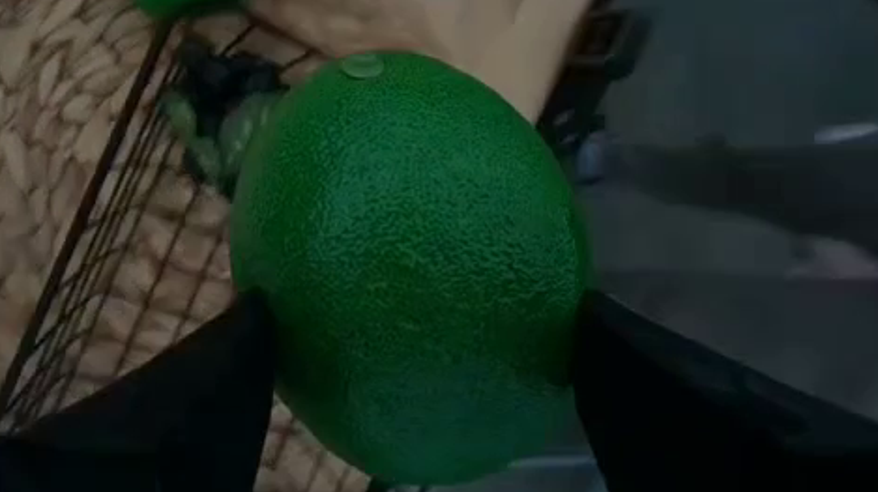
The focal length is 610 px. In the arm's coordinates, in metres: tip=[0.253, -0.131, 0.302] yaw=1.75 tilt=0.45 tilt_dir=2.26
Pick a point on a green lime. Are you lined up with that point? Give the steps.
Green lime: pixel (409, 257)
Where the gripper would land: (425, 322)
Error right in the image: about -0.009 m
Error up in the image: about 0.015 m
Image right, in the arm's axes = (cos(yaw), sin(yaw)) = (cos(1.75), sin(1.75)) = (-0.178, 0.984)
Image up, in the arm's axes = (-sin(yaw), cos(yaw)) = (-0.984, -0.178)
Move = error right * image right + error up * image up = -0.009 * (-0.178, 0.984) + 0.015 * (-0.984, -0.178) = (-0.013, -0.012) m
Target = tip + move = (0.253, -0.131) + (-0.013, -0.012) = (0.240, -0.143) m
Length of the move = sqrt((-0.013)^2 + (-0.012)^2) = 0.018 m
Lined up (within 0.02 m)? 0.018 < 0.02, so yes
